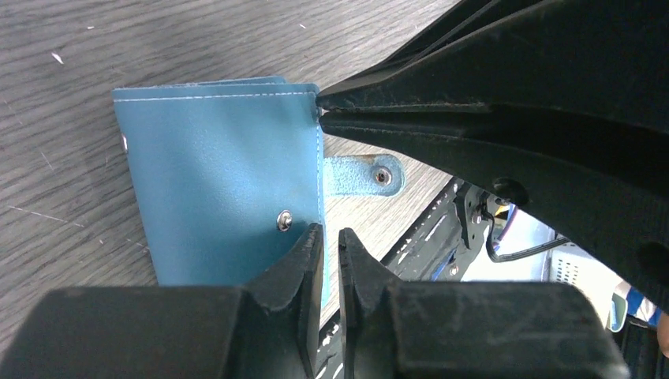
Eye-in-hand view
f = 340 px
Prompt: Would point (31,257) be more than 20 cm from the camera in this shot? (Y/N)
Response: N.

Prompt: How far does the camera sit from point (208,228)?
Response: 11.5 cm.

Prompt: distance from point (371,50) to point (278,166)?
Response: 11.3 cm.

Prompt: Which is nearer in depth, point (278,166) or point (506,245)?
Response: Point (278,166).

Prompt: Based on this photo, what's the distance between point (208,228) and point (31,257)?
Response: 5.1 cm.

